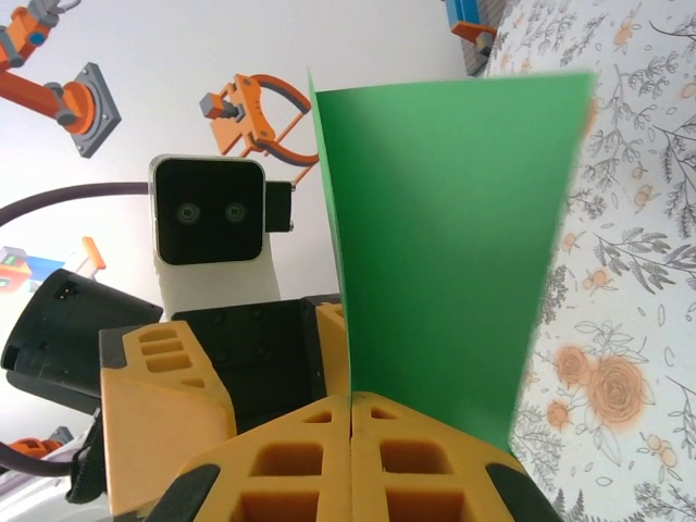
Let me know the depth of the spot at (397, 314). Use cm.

10.3 centimeters, roughly.

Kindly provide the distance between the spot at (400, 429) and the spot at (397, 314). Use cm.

That's roughly 3.2 centimeters.

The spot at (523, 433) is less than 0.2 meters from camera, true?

No

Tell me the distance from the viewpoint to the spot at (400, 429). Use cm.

It's 7.5 centimeters away.

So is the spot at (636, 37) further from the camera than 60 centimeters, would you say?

No

